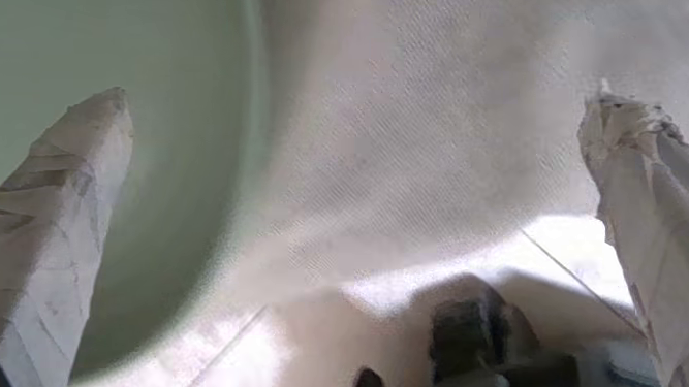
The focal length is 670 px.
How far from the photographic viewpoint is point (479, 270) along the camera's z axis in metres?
0.670

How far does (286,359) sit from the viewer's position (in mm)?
769

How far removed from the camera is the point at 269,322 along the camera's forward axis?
2.492ft

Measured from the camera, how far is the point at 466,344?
0.567 metres

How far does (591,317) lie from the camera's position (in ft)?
2.155
